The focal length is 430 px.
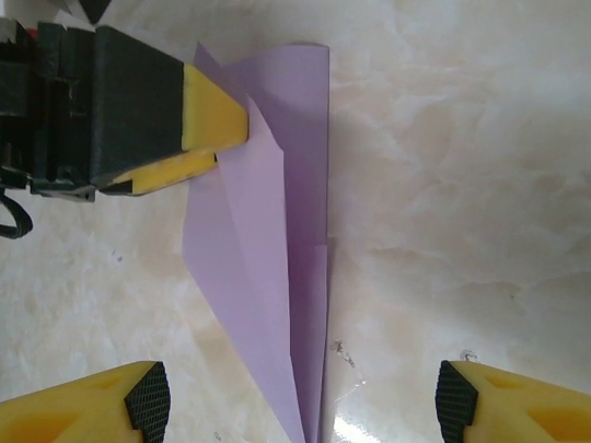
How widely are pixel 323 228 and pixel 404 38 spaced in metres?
0.091

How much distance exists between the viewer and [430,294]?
6.42 inches

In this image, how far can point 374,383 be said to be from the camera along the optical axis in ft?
0.559

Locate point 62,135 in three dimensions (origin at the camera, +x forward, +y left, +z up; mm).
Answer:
(165, 89, 33)

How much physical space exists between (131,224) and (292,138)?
138 millimetres

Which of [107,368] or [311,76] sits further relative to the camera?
[107,368]

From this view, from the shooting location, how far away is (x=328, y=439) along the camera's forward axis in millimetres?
178

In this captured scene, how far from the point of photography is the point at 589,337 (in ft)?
0.430

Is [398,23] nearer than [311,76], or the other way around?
[398,23]

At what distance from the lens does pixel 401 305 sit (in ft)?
0.555

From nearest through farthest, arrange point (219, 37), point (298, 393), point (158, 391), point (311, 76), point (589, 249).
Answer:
point (158, 391), point (589, 249), point (298, 393), point (311, 76), point (219, 37)

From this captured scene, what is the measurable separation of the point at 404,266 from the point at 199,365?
126mm

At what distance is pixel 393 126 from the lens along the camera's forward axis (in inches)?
7.28

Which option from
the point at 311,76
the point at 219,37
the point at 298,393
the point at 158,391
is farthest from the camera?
the point at 219,37

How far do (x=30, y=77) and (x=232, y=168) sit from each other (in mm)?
94

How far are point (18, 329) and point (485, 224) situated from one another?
0.382m

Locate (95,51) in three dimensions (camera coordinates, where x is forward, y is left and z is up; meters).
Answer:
(0.162, 0.075, 0.064)

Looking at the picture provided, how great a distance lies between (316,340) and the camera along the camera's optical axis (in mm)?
189

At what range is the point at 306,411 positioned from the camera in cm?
18.5

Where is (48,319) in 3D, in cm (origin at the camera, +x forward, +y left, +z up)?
(33.7, 19.3, -7.7)

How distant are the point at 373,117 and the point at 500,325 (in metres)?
0.100

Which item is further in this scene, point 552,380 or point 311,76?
point 311,76

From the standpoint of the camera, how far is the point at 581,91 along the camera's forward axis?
14.4 cm
